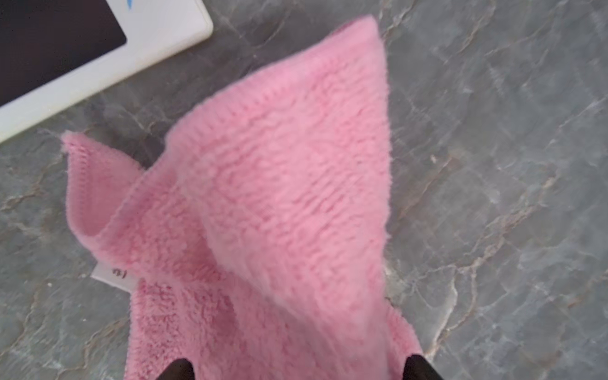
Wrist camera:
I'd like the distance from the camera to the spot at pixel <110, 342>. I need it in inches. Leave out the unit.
4
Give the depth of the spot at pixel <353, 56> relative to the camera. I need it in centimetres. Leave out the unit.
7
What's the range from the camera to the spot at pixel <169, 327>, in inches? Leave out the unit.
4
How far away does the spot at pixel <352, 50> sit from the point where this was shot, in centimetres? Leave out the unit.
7
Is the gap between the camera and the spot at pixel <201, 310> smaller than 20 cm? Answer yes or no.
Yes
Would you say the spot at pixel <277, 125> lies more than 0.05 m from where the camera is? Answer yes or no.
Yes
